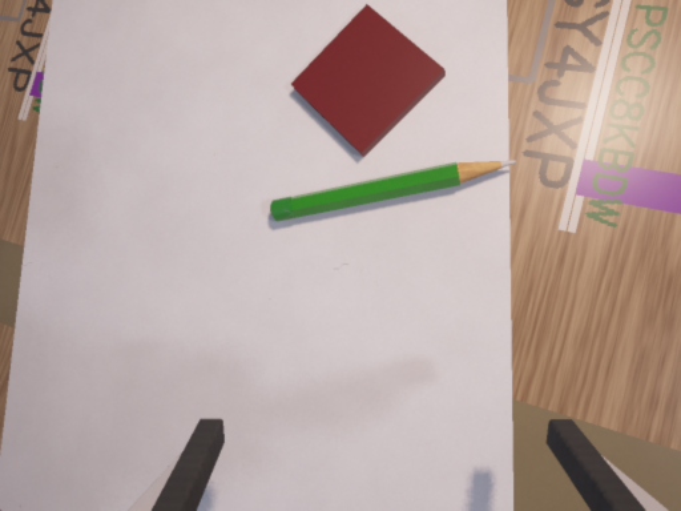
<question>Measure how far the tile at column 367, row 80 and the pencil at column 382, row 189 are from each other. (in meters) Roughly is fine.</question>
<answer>0.05 m</answer>
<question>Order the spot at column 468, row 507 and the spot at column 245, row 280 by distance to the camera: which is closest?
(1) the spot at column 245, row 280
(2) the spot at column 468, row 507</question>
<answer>2</answer>
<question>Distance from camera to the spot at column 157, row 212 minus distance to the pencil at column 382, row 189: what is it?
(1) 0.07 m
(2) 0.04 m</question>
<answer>2</answer>
